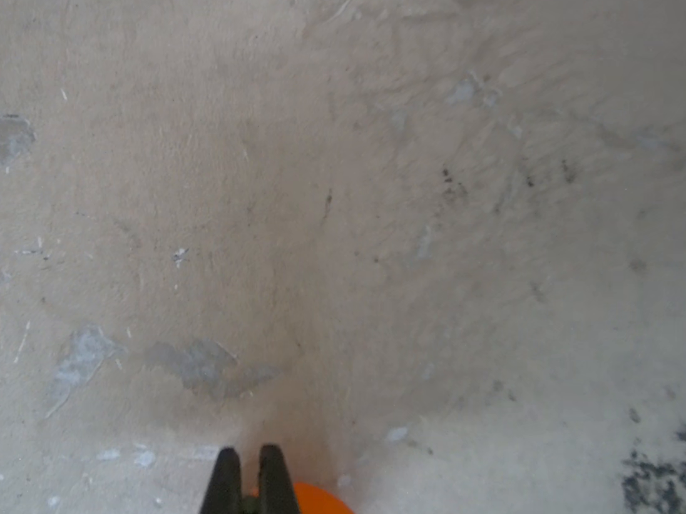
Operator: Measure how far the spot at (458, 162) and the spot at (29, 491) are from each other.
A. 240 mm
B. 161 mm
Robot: B
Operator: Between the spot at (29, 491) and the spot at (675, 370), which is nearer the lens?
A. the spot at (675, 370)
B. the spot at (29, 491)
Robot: B
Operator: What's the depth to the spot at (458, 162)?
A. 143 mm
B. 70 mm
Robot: A
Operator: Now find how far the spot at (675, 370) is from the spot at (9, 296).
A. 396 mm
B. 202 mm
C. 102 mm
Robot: B
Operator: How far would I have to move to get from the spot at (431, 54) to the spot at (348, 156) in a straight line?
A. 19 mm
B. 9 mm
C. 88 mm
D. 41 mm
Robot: D
